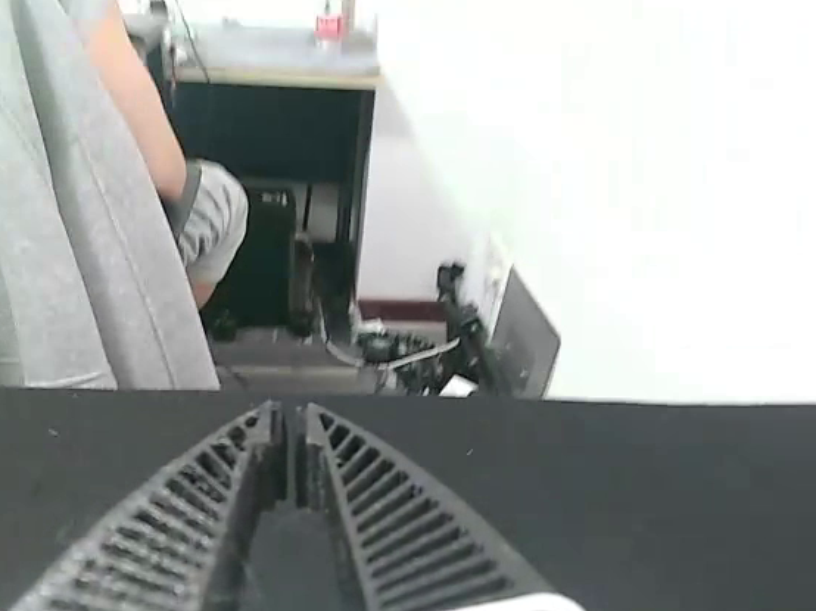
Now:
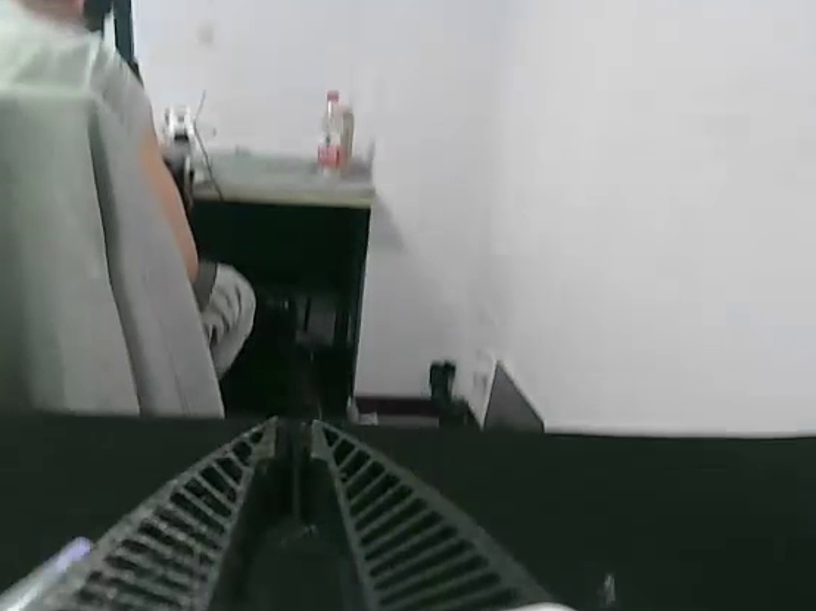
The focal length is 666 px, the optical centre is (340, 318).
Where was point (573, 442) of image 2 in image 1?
[631, 425]
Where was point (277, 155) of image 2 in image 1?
[270, 25]
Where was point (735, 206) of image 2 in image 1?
out of view
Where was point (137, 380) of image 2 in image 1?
[100, 320]
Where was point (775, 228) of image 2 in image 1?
out of view
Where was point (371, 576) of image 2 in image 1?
on the gripper
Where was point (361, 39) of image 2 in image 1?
out of view
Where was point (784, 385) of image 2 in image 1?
out of view
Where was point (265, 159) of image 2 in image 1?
[257, 31]
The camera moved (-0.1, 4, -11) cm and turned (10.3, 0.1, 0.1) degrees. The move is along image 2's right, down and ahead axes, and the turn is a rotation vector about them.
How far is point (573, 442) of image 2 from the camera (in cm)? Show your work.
Match in image 1: (631, 425)
Lens distortion: small
Without the rotation = (631, 425) rotated by (-10.3, -0.1, -0.1) degrees = (644, 552)
Shift in y = 552 - 442 = 110 px
Pixels from centre = 552 - 318 = 234 px
Depth = (focal length * move down - pixels from centre * move ahead) / shift = (666 * 4 - 234 * (-11)) / 110 = (2664 - (-2574)) / 110 = 5238 / 110 = 47.6 cm
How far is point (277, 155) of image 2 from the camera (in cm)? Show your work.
Match in image 1: (270, 25)
Lens distortion: small
Without the rotation = (270, 25) rotated by (-10.3, -0.1, -0.1) degrees = (273, 159)
Shift in x = 273 - 277 = -4 px, too small to triangulate
Estimated depth ~ 184.9 cm
